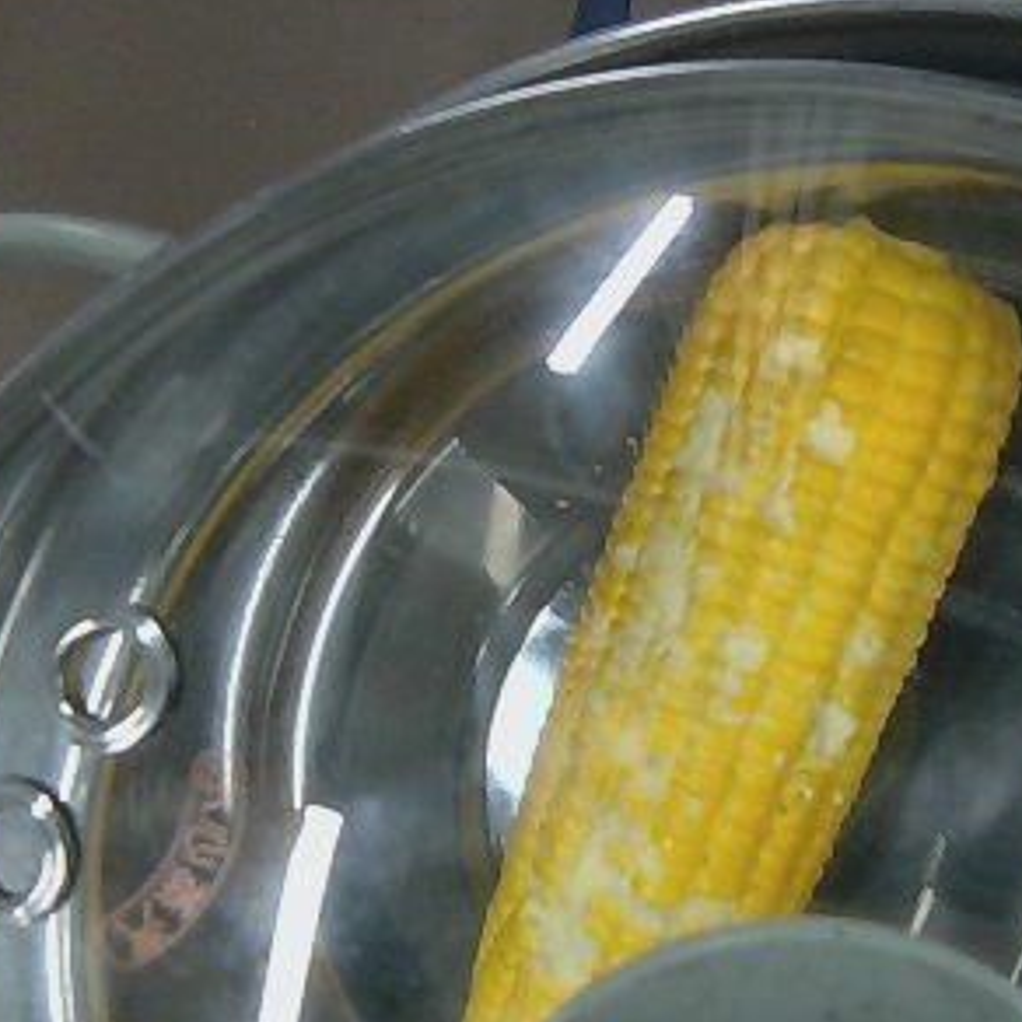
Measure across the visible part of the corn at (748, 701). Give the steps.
Actual size ≈ 4.7 cm
Opposite edges: (575, 636), (873, 748)
Size in pixels = √((873 − 575)² + (748 − 636)²) = 318 px
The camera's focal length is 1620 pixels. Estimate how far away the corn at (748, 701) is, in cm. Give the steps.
Depth = focal length × actual size / size in pixels = 1620 × 4.7 / 318 = 23.9 cm
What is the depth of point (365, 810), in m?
0.276
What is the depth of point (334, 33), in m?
0.309
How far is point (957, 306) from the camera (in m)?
0.219
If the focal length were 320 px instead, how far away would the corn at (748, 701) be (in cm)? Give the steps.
Depth = focal length × actual size / size in pixels = 320 × 4.7 / 318 = 4.7 cm
